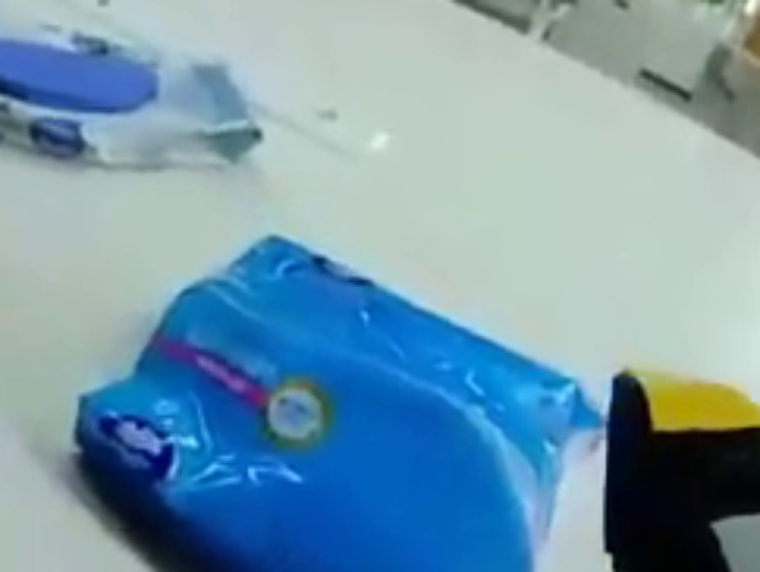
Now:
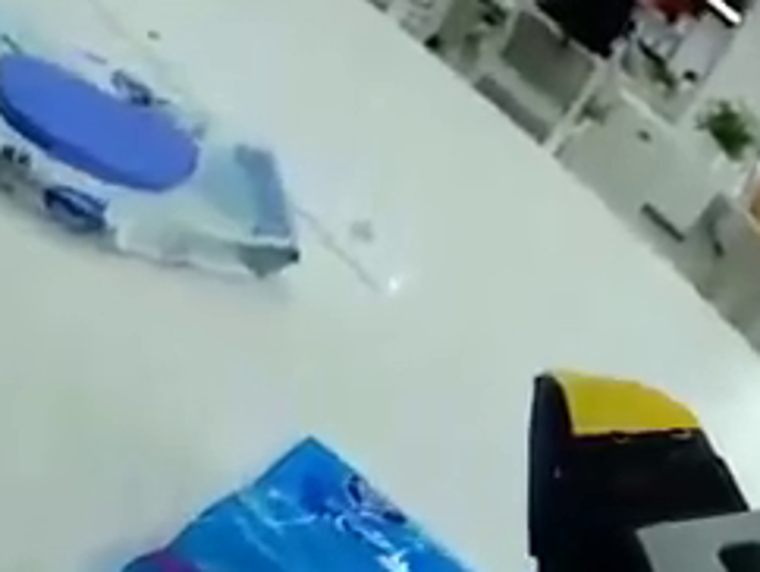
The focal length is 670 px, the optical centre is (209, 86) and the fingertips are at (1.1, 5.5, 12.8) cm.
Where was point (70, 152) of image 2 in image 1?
[44, 96]
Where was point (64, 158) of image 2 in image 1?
[39, 102]
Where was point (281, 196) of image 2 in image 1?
[236, 93]
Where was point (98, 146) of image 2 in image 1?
[68, 87]
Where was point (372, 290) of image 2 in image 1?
[346, 157]
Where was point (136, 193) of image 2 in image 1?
[108, 116]
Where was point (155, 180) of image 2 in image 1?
[123, 104]
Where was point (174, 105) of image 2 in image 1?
[129, 48]
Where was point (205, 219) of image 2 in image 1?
[173, 124]
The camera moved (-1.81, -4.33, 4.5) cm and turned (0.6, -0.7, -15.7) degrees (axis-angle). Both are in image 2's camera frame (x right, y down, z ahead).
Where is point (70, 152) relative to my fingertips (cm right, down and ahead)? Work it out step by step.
In image 1: (44, 96)
Lens distortion: small
Corrected for the turn = (44, 96) rotated by (-0.6, 0.7, 15.7) degrees = (55, 59)
Disparity in y = 59 - 152 = -93 px
Pixels from centre = 59 - 86 = -27 px
Depth = (focal length * move down - pixels from centre * move ahead) / disparity = (670 * (-4.33) - (-27) * 4.5) / (-93) = (-2901.1 - (-121.5)) / (-93) = -2779.6 / (-93) = 29.9 cm
Right of the camera = (x - centre x) * depth / focal length = (70 - 209) * 29.9 / 670 = -6.2 cm
Down from the camera = (y - centre y) * depth / focal length = (152 - 86) * 29.9 / 670 = 2.9 cm
Offset = (right, down, depth) - fingertips = (-6.2, 2.9, 29.9) - (1.1, 5.5, 12.8) = (-7.3, -2.6, 17.1) cm
Would the fingertips close on that exact spot? no
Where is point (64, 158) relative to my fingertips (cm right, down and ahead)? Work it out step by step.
In image 1: (39, 102)
Lens distortion: small
Corrected for the turn = (39, 102) rotated by (-0.6, 0.7, 15.7) degrees = (49, 64)
Disparity in y = 64 - 158 = -94 px
Pixels from centre = 64 - 86 = -22 px
Depth = (focal length * move down - pixels from centre * move ahead) / disparity = (670 * (-4.33) - (-22) * 4.5) / (-94) = (-2901.1 - (-99)) / (-94) = -2802.1 / (-94) = 29.8 cm
Right of the camera ~ -6.6 cm
Down from the camera ~ 3.3 cm
Offset = (right, down, depth) - fingertips = (-6.6, 3.3, 29.8) - (1.1, 5.5, 12.8) = (-7.7, -2.2, 17.0) cm
Would the fingertips close on that exact spot? no
